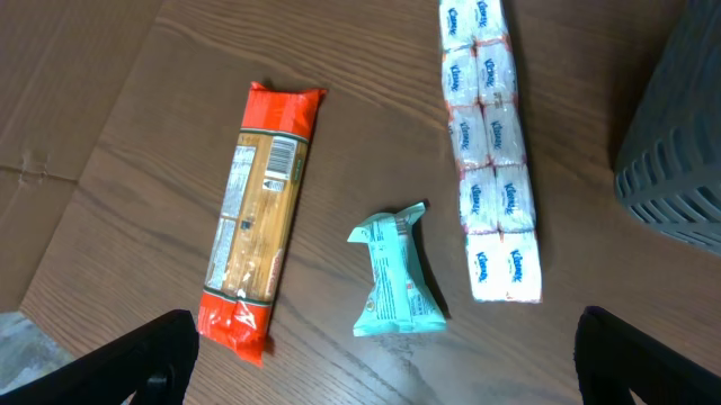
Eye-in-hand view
**If you scanned the image starting at its right edge, which would you reach last, the teal packet near (393, 276) or the orange pasta packet near (258, 214)?**
the orange pasta packet

**If I want to set a napkin beside the orange pasta packet near (258, 214) on the side facing the teal packet near (393, 276), which side of the orange pasta packet near (258, 214) is that in the image, right or left?**
right

